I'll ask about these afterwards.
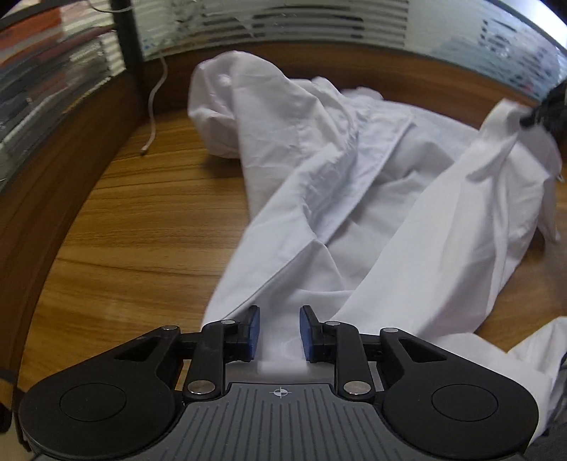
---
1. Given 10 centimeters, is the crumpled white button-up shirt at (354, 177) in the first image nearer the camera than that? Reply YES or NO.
NO
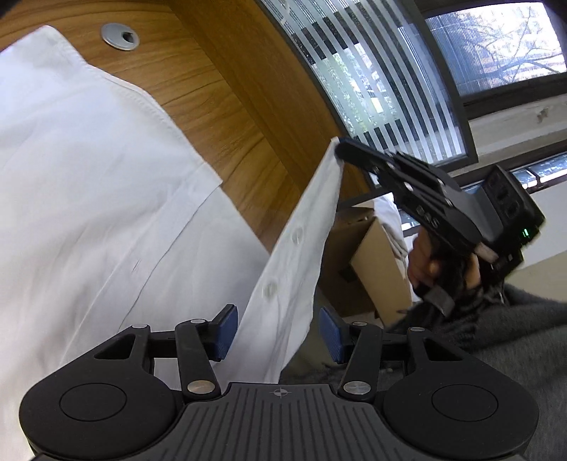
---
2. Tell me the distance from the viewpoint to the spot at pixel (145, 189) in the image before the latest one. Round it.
33 centimeters
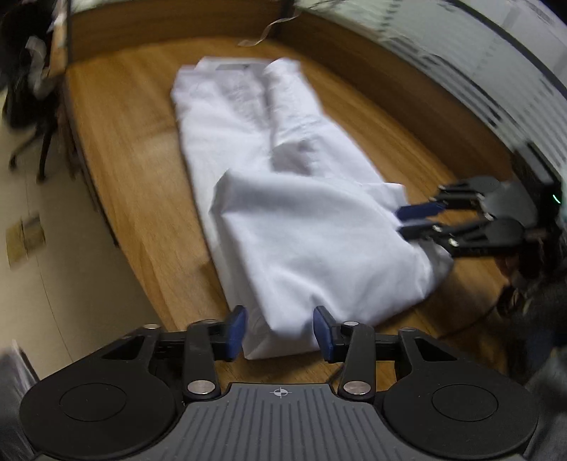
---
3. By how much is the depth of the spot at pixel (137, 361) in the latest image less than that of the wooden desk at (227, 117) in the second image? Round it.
32 centimeters
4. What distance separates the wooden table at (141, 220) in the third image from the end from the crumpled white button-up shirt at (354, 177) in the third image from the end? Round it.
26 centimeters
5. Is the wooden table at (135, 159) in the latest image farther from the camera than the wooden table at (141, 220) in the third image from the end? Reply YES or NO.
NO
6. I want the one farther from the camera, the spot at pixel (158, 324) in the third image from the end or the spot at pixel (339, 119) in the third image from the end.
The spot at pixel (339, 119) in the third image from the end
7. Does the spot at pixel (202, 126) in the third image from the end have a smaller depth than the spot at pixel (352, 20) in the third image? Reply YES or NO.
YES
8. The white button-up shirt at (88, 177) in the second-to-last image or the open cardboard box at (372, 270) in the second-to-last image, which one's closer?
The white button-up shirt
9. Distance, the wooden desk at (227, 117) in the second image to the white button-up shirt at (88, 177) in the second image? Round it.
27 centimeters
